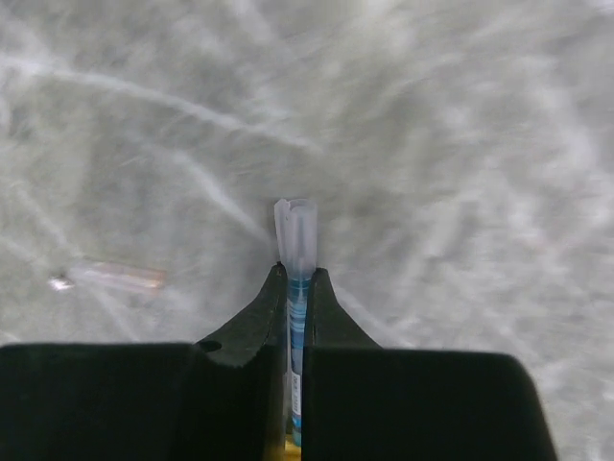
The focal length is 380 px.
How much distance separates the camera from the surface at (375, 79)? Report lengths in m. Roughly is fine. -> Around 0.12 meters.
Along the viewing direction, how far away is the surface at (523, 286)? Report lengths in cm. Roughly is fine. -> Around 16 centimeters.
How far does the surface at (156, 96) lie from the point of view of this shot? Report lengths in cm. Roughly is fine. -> Around 12 centimeters.
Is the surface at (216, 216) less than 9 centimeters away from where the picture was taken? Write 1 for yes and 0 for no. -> 0
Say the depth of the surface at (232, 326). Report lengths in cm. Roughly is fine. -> Around 9 centimeters.
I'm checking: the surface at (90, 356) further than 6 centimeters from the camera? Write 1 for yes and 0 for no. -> 0
